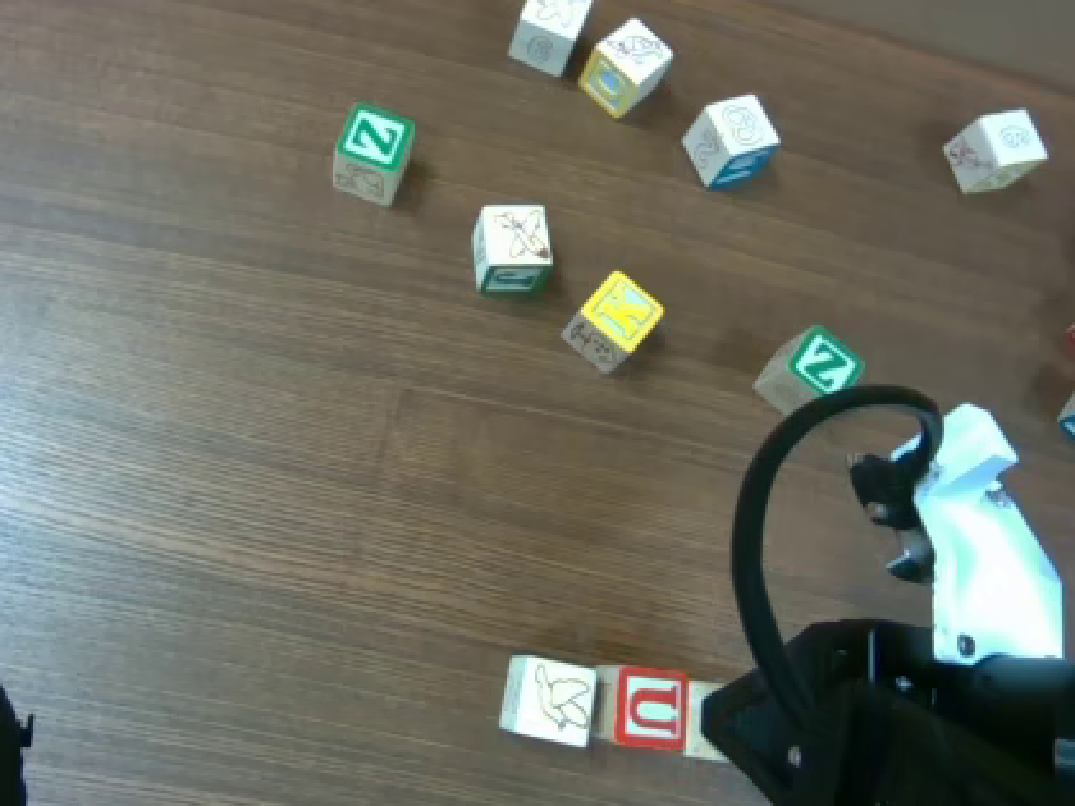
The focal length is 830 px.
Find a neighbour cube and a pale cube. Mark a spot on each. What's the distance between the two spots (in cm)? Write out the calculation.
Neighbour cube: pixel (996, 149), depth ≈ 43.2 cm
Pale cube: pixel (541, 21), depth ≈ 41.5 cm
Gap in the image plane ≈ 24.9 cm
Depth gap = 43.2 - 41.5 = 1.7 cm
Total distance = √(gap in the image plane² + depth gap²) = √(24.9² + 1.7²) = 25.0 cm
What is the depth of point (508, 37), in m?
0.446
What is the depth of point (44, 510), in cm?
34.8
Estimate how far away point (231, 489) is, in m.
0.360
